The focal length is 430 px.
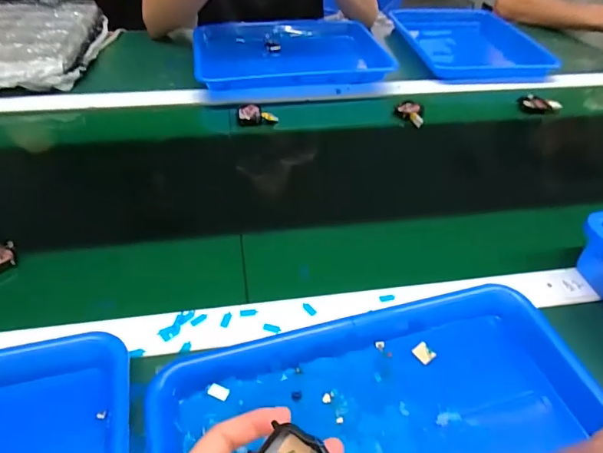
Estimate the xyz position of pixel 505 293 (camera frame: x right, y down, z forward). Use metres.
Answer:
(0.182, 0.060, 0.388)

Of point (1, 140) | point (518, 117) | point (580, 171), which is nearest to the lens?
point (518, 117)

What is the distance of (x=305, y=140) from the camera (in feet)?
3.040

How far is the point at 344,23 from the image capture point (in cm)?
84.2

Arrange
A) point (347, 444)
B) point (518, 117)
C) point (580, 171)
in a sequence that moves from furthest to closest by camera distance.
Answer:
point (580, 171)
point (518, 117)
point (347, 444)

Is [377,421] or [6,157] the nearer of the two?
[377,421]

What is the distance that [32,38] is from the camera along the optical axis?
69.1 centimetres

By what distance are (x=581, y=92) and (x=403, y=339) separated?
1176mm

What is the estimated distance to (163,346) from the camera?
373mm

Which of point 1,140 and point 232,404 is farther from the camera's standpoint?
point 1,140

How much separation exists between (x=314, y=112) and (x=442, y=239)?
49.4cm

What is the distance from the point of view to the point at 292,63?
2.526ft

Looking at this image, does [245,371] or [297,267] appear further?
[297,267]

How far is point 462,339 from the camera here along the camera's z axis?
1.249 ft

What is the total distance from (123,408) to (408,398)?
0.707 feet

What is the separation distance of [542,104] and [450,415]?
22.20 inches

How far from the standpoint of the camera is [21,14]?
0.765 metres

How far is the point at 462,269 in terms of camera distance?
99.5cm

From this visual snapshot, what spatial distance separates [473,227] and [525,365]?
664 mm

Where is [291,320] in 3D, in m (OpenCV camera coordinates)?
(-0.009, 0.086, 0.397)

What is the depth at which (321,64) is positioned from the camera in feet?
2.551

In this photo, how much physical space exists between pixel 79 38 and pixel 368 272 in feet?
2.530

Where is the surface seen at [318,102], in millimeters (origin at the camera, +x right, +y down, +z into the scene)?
(29, -205, 720)
